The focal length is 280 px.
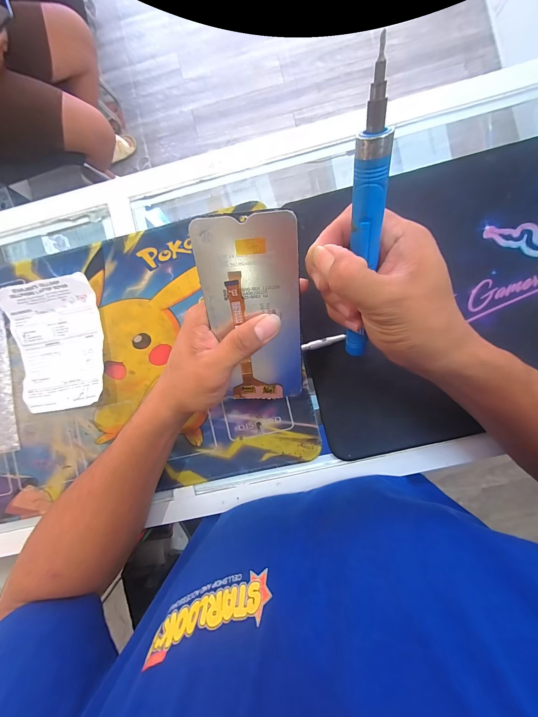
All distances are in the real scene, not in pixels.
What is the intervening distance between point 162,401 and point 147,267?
0.172 metres

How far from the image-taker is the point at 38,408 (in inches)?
12.71

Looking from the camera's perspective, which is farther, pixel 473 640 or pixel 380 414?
pixel 380 414

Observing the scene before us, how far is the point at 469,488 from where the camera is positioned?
1.322m

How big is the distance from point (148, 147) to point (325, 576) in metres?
1.934

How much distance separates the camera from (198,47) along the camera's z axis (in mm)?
1474

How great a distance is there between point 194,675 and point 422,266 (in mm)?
270

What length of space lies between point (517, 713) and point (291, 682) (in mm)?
96

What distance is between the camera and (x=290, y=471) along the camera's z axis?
31.9 cm

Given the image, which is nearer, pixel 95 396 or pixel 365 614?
pixel 365 614

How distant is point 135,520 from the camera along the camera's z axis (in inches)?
11.11

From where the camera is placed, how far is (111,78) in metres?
1.418

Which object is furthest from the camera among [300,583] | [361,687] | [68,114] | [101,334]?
[68,114]

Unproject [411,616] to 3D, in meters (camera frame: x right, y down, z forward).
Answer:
(0.076, 0.139, 0.150)

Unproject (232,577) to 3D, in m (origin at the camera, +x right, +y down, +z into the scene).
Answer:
(-0.026, 0.155, 0.198)

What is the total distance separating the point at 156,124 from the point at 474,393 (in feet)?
6.290

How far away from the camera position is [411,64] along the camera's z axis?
56.29 inches

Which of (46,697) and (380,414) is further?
(380,414)

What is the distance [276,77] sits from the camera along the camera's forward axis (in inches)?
58.11

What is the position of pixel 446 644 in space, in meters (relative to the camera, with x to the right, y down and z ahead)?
(0.088, 0.142, 0.139)

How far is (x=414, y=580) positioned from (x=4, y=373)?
44.3 centimetres

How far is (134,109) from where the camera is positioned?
1439 millimetres

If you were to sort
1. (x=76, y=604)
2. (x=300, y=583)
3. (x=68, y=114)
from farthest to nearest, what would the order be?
1. (x=68, y=114)
2. (x=76, y=604)
3. (x=300, y=583)
